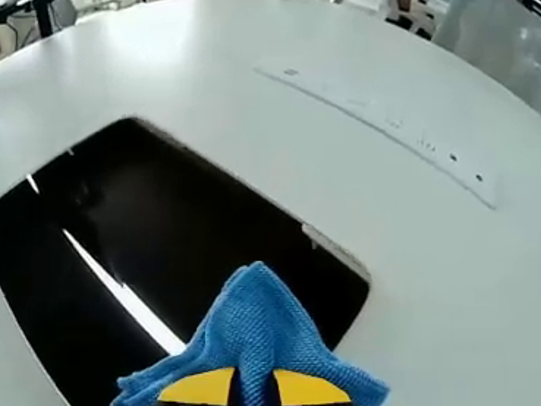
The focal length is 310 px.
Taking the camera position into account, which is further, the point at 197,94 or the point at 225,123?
the point at 197,94

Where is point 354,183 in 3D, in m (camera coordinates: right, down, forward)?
(0.066, -0.016, 0.238)

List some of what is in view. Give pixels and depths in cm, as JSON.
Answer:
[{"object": "blue cleaning cloth", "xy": [251, 340], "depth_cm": 11.1}]

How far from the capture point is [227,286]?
12.9 centimetres

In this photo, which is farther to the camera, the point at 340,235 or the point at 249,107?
the point at 249,107

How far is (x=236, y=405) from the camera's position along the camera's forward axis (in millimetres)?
89

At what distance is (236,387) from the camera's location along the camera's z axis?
96 millimetres

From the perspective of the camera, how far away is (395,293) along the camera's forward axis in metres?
0.177

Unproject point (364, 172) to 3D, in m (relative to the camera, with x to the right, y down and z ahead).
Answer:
(0.078, -0.026, 0.250)

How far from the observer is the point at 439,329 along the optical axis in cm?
16.4

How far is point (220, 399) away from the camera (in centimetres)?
8.0

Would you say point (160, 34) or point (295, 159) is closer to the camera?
point (295, 159)

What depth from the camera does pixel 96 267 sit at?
0.501 ft

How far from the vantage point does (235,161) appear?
23.2 centimetres

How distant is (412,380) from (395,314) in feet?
0.138

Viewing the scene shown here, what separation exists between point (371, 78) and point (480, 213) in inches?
9.43

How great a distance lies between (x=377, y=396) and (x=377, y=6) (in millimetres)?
2188

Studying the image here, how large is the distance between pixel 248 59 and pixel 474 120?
34.5 centimetres
